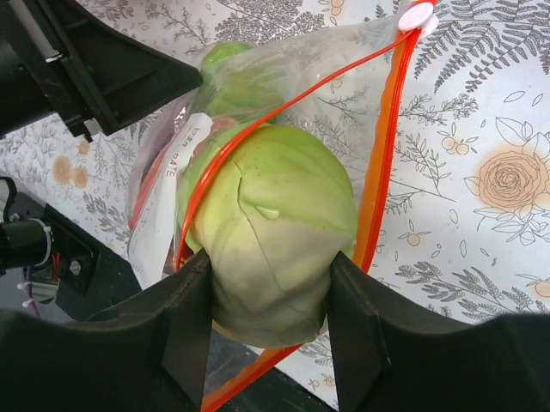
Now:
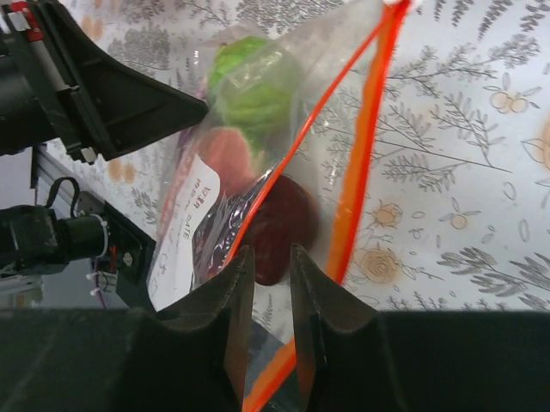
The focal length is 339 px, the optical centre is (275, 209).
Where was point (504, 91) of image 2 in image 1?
[452, 136]
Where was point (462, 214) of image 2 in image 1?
[417, 233]
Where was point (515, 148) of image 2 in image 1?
[458, 183]
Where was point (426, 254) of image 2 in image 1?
[386, 266]
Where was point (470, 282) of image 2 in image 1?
[421, 290]
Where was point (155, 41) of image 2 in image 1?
hidden
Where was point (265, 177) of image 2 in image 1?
moved
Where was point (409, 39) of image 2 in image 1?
[378, 83]
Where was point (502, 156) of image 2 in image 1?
[449, 188]
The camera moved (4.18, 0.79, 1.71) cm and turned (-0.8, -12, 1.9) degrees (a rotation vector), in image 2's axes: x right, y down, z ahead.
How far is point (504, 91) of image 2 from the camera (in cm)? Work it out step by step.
Same point in image 1: (452, 136)
Lens distortion: small
Corrected for the turn = (452, 136) rotated by (0.8, 12, -1.9) degrees = (553, 112)
Parallax in x = 553 - 504 = 49 px
Pixels from centre = 553 - 275 = 278 px
Depth = (focal length * move right - pixels from centre * move ahead) / parallax = (339 * 4.18 - 278 * 1.71) / 49 = (1417.02 - 475.38) / 49 = 941.64 / 49 = 19.2 cm
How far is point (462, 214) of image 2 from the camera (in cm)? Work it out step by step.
Same point in image 1: (417, 233)
Lens distortion: small
Corrected for the turn = (417, 233) rotated by (0.8, 12, -1.9) degrees = (511, 224)
Parallax in x = 511 - 462 = 49 px
Pixels from centre = 511 - 275 = 236 px
Depth = (focal length * move right - pixels from centre * move ahead) / parallax = (339 * 4.18 - 236 * 1.71) / 49 = (1417.02 - 403.56) / 49 = 1013.46 / 49 = 20.7 cm
